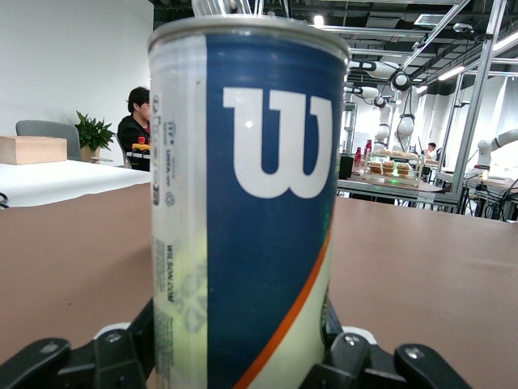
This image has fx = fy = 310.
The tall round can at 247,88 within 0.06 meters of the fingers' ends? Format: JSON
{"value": false}

